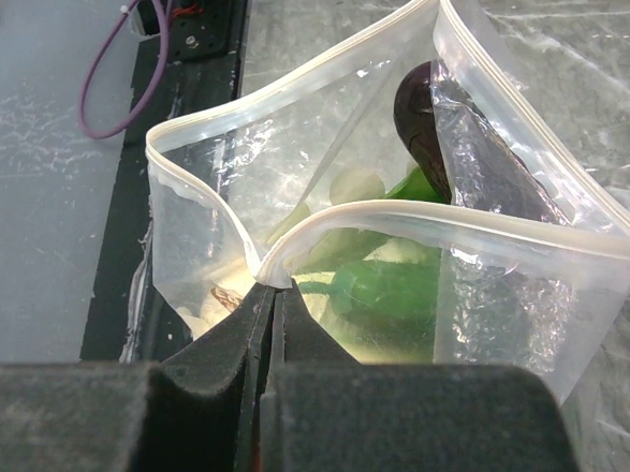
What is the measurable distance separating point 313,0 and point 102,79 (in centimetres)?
25.3

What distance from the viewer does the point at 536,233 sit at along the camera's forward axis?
11.8 cm

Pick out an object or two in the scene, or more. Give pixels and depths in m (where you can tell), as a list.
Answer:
- zip-top bag (496, 285)
- zip strip (292, 92): 0.198 m

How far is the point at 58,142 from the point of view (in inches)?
19.57

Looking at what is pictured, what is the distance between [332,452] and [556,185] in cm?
13.6

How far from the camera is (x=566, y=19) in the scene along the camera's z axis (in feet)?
1.194

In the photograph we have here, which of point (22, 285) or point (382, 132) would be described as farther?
point (22, 285)

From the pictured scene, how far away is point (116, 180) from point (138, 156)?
0.033 m

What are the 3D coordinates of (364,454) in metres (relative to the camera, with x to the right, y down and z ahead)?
(0.003, 0.014, 0.030)

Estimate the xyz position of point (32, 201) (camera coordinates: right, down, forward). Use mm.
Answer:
(-300, -37, 477)

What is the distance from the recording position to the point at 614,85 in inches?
13.15

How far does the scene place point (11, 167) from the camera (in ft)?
1.669

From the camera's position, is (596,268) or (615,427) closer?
(596,268)

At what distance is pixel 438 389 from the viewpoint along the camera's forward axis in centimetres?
3.3

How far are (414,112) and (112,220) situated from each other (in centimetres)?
33.7

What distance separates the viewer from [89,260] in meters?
0.421

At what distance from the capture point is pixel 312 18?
0.449 metres

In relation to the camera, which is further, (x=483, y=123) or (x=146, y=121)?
(x=146, y=121)
